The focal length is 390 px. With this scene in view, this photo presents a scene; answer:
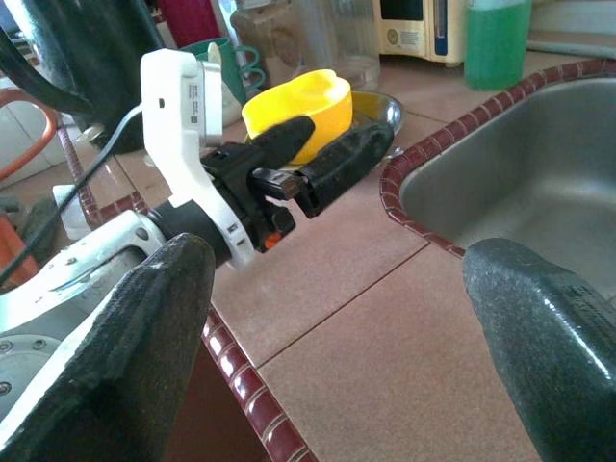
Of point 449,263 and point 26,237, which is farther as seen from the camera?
point 26,237

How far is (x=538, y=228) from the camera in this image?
1.460ft

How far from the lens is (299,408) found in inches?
7.51

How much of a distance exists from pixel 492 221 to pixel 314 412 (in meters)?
0.347

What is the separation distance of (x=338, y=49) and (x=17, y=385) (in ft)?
1.397

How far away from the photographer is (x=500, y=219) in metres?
0.450

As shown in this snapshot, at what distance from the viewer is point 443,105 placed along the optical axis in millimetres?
411

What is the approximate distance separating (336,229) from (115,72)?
0.354 metres

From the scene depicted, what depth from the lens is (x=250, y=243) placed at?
0.693 ft

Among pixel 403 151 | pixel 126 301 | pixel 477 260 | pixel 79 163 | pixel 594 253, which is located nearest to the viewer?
pixel 126 301

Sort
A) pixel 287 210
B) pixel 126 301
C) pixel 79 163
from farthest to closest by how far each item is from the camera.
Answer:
pixel 79 163, pixel 287 210, pixel 126 301

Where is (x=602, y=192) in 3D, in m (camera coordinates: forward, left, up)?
(0.443, -0.343, 0.038)

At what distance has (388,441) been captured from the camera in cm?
17.0

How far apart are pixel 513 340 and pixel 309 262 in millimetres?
197

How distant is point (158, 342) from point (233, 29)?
1.974ft

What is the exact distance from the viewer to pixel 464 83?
1.442 feet

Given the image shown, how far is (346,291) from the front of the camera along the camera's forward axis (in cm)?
24.3

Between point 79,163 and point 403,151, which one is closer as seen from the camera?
point 403,151

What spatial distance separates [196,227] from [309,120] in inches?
4.86

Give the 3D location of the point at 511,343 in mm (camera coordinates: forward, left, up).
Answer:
(78, -42, -24)

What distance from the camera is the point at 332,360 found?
20.7 centimetres

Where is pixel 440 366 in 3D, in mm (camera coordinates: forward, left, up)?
(191, -66, -71)

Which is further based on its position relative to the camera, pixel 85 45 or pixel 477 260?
pixel 85 45
